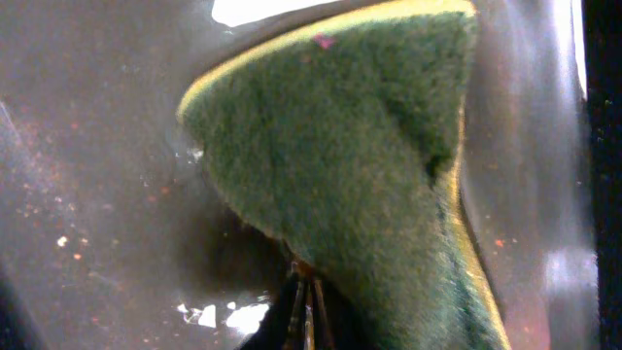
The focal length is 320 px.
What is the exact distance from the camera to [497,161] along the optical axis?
9.1 cm

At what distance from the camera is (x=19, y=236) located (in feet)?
0.303

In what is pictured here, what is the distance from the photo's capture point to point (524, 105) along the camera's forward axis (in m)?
0.087

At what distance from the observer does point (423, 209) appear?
9.1cm

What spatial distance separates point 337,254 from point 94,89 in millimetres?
80

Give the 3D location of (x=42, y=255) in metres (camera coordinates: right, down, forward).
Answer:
(-0.080, 0.025, 0.094)

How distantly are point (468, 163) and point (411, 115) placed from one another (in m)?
0.023

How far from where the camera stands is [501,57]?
8.4 cm

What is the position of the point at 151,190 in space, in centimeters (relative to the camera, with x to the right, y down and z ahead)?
(-4.5, 0.5, 9.0)

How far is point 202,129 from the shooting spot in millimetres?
87

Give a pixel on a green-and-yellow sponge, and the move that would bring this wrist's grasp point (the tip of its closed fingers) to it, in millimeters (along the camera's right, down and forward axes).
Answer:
[360, 165], offset (15, -37, -7)

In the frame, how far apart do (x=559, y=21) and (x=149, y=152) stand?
4.52 inches

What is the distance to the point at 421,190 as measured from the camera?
9.0 cm

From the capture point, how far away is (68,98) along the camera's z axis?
0.083 m

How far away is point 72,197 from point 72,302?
35 mm
